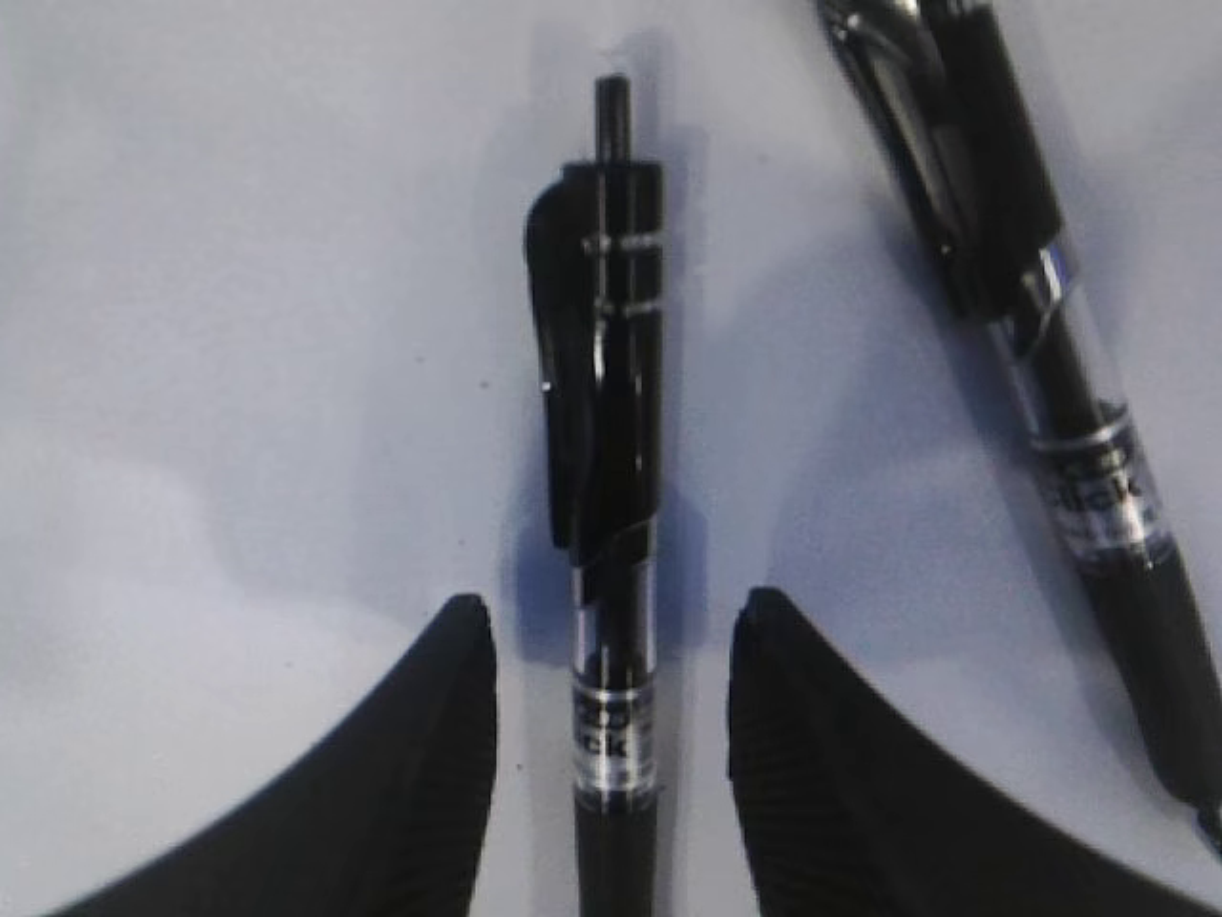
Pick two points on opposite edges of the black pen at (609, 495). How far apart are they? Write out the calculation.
Physical size ~ 1.4 cm
Edge pixels: (548, 495), (659, 495)
Size in pixels = 659 - 548 = 111 px
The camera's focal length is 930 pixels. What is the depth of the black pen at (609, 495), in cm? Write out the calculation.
Distance = focal length * physical size / size in pixels = 930 * 1.4 / 111 = 11.7 cm
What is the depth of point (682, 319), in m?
0.12
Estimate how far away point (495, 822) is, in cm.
14.2
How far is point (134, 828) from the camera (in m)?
0.15
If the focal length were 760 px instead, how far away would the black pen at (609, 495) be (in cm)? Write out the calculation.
Distance = focal length * physical size / size in pixels = 760 * 1.4 / 111 = 9.6 cm
